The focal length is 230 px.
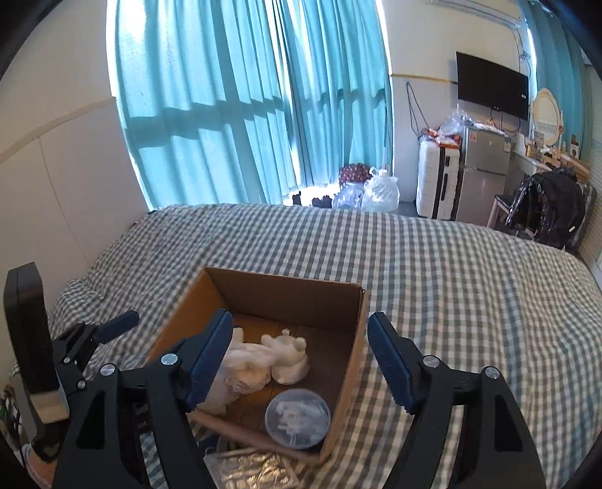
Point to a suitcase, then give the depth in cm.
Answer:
[437,177], 138.0 cm

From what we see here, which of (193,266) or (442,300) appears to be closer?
(442,300)

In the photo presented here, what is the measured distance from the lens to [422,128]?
60.71 inches

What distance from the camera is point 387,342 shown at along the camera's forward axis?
0.089 meters

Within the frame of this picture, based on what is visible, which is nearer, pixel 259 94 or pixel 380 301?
pixel 380 301

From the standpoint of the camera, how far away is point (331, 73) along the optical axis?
158.3cm

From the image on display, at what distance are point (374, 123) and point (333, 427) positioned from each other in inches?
85.77

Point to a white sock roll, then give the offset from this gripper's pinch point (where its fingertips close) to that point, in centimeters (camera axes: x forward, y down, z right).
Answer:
(226, 391), offset (10.3, 13.1, -9.2)

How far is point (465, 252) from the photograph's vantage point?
352 mm

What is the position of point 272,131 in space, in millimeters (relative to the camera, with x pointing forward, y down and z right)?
(1648, -954, -232)

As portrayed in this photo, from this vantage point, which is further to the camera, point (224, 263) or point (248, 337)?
point (224, 263)

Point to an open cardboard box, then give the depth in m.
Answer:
(286, 297), 0.293 m

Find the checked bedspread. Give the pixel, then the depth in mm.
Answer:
(452,286), 314 mm

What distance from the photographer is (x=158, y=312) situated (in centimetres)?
37.4

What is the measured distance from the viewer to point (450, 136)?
1.302 metres

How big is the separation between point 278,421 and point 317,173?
89.55 inches

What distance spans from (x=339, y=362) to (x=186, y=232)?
1.728 feet

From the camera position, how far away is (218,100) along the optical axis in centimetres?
104.5

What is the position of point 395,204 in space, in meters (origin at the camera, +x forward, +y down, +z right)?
(1.438, -0.322, 0.627)

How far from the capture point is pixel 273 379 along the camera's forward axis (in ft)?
0.889

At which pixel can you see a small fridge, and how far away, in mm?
[485, 173], 1226 mm

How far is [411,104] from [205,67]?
1550mm

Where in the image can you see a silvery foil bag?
(256, 470)
